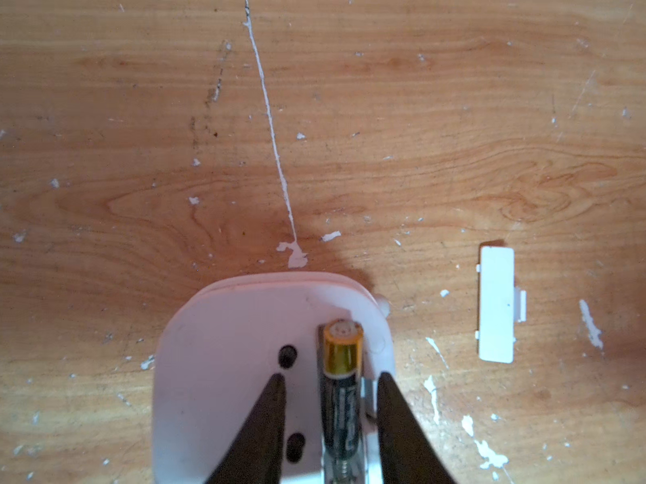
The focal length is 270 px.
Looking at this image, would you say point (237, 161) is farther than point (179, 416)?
Yes

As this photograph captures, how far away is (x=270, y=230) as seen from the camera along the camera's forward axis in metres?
0.139

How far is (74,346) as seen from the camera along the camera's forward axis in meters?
0.129

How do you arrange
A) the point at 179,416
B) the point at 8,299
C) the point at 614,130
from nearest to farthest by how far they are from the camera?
the point at 179,416 → the point at 8,299 → the point at 614,130

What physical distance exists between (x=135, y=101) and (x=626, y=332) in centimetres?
29.5

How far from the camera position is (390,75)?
0.149m

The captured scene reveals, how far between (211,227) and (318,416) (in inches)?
3.65

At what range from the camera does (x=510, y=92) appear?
15.6cm

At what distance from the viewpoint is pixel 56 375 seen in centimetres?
12.8

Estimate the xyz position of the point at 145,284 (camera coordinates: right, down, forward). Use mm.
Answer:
(-85, 19, 133)

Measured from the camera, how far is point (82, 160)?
0.133m

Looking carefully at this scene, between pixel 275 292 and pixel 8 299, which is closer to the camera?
pixel 275 292

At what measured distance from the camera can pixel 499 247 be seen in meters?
0.146

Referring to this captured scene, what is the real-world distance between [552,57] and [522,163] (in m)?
0.068

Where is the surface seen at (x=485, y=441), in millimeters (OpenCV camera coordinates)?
(86, 99, 144)

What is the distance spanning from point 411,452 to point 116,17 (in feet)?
0.688

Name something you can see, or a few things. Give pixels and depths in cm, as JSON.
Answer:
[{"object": "battery", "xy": [341, 378], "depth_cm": 8.8}, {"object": "cover", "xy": [496, 304], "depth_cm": 14.4}, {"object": "alarm", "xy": [232, 357], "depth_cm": 9.7}]

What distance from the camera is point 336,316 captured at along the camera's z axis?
10.1 cm
